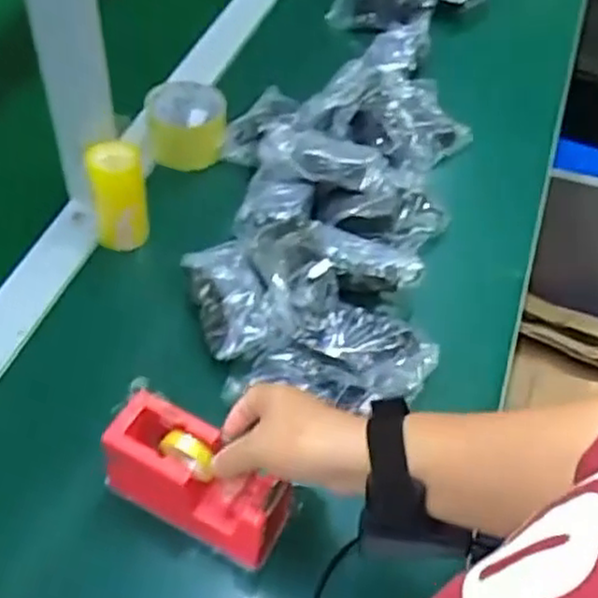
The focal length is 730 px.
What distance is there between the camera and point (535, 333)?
101.5 cm

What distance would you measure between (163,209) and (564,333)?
1.896 ft

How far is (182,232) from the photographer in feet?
2.595

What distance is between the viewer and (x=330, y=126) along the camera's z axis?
78.3 centimetres

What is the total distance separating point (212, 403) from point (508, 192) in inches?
37.91

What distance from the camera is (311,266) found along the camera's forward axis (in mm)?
613

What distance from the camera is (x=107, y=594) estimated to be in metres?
0.573

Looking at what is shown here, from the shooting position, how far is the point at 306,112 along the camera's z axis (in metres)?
0.779

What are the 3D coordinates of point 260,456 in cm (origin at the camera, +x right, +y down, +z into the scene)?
(-2.4, 9.6, 44.4)

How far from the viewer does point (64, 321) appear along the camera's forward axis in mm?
721

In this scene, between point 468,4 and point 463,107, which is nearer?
point 468,4

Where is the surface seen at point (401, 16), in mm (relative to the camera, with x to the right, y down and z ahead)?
(135, -373, 991)

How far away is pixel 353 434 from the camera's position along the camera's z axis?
426mm

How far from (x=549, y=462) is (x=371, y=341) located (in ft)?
0.791

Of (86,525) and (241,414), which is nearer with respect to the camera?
(241,414)

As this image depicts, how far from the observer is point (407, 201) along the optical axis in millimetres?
720

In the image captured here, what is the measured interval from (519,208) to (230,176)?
0.934m

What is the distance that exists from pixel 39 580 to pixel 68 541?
37mm

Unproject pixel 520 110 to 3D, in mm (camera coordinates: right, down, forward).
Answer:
(392, -332, 1320)

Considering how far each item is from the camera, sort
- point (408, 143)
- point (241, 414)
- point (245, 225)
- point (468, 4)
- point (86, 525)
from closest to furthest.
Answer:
point (241, 414) → point (86, 525) → point (245, 225) → point (408, 143) → point (468, 4)

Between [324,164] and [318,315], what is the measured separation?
178mm

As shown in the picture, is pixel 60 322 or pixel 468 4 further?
pixel 468 4

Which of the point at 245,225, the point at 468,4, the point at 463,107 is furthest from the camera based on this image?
the point at 463,107
